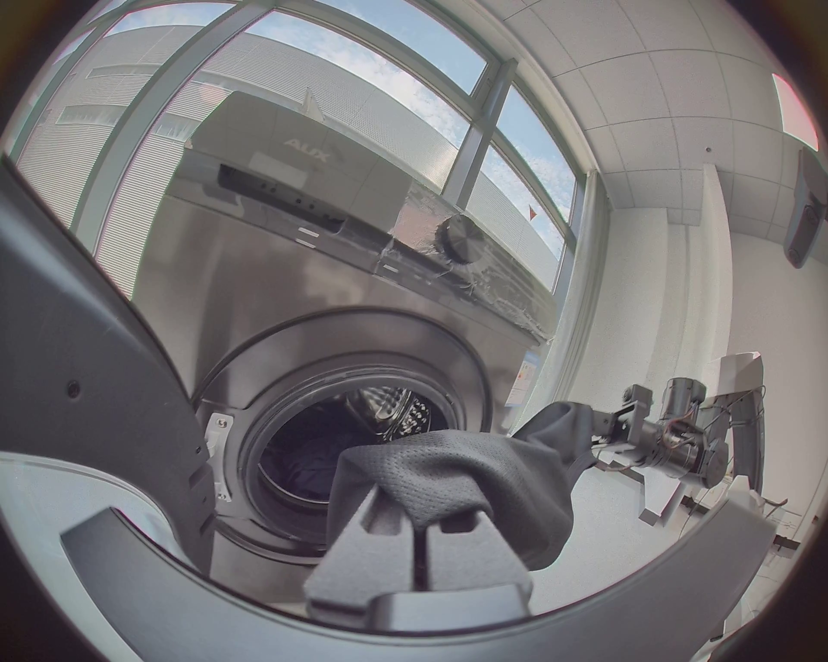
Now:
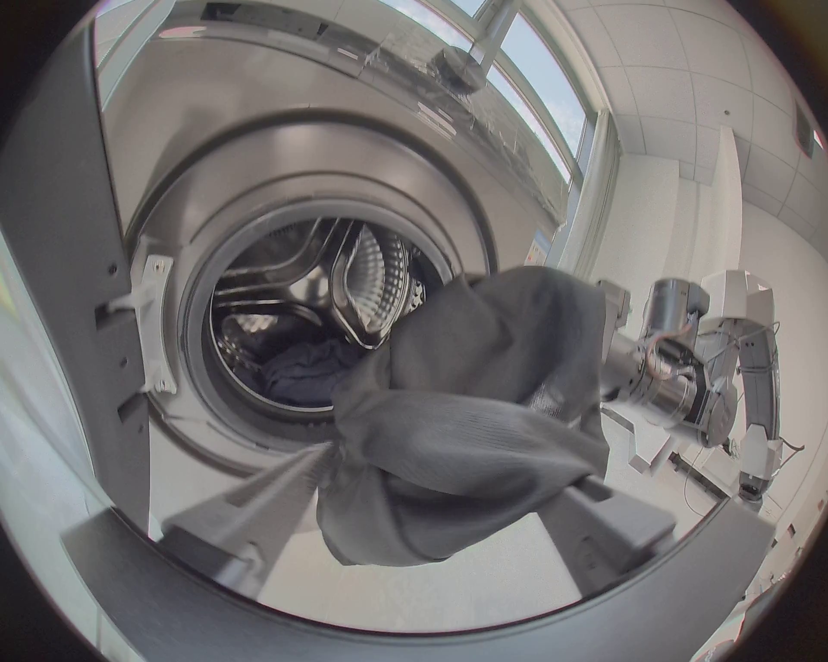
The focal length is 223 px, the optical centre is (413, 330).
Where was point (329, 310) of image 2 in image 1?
[343, 406]
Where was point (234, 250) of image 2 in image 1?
[286, 417]
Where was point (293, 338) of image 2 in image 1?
[311, 434]
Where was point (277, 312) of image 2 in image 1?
hidden
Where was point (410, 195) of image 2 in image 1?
[419, 358]
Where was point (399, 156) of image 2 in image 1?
[411, 331]
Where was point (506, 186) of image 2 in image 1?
[498, 330]
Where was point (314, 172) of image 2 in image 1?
[344, 355]
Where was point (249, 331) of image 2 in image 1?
hidden
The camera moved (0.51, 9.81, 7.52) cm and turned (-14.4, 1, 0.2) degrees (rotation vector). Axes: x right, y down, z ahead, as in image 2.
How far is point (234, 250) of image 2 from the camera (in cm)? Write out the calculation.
Same point in image 1: (286, 417)
Lens distortion: too large to triangulate
Depth by eye ≈ 14.0 cm
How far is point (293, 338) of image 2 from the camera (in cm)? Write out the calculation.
Same point in image 1: (311, 434)
Lens distortion: too large to triangulate
Depth by eye ≈ 47.0 cm
